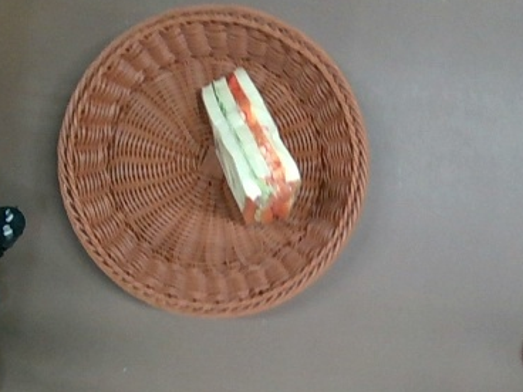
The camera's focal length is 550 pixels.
The width across the reddish-brown wicker basket works out to 0.29 m.
The reddish-brown wicker basket has a depth from the camera of 0.56 m.
